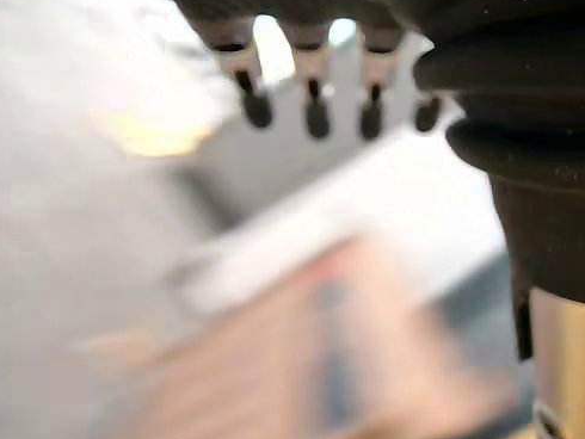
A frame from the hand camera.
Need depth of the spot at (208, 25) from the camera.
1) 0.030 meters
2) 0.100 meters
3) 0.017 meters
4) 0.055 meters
2
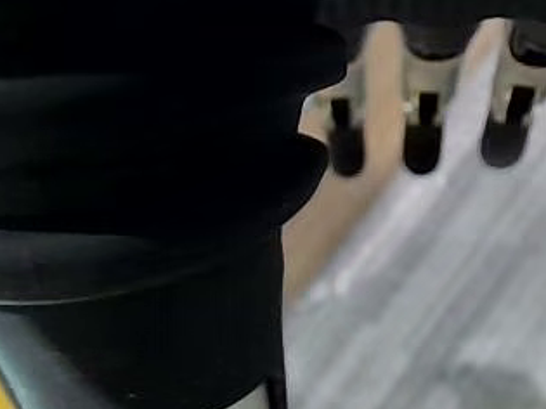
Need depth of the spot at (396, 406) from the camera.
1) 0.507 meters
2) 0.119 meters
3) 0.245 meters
1
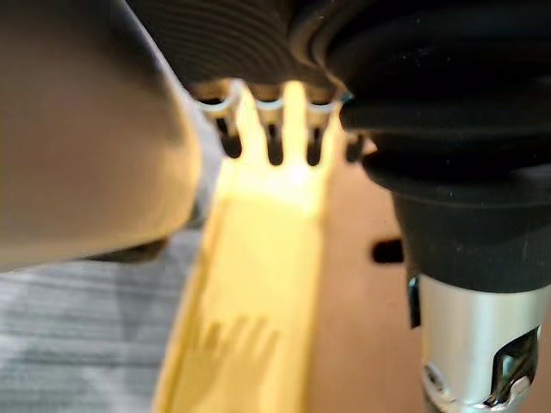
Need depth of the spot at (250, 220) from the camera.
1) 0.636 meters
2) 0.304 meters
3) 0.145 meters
2
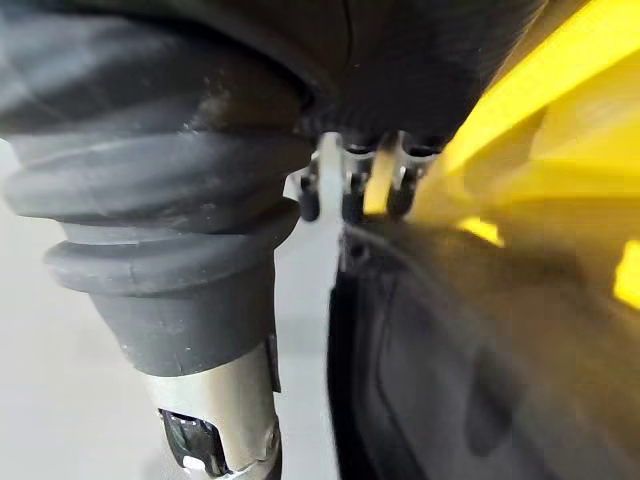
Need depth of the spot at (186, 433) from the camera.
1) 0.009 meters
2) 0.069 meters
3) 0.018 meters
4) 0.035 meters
2
